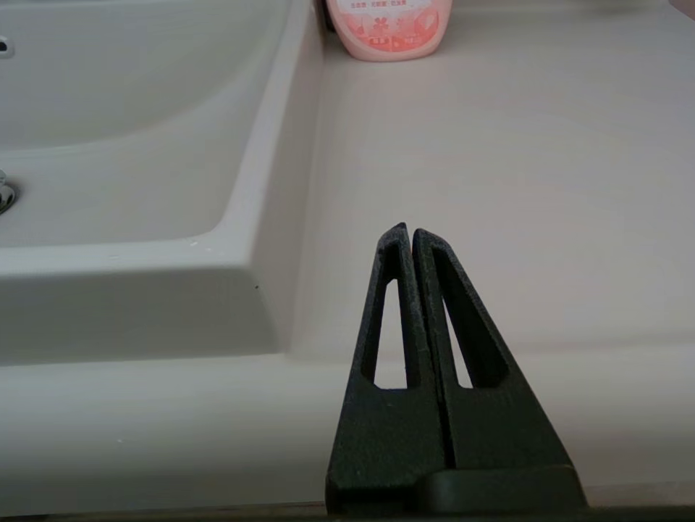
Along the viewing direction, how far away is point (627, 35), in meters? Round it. 0.41 meters
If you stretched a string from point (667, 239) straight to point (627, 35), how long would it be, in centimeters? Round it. 27 centimeters
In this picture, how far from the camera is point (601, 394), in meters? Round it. 0.18 meters
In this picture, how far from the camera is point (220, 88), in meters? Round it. 0.42 meters
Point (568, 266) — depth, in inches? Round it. 9 inches
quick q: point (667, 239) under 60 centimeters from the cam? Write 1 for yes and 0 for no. 1
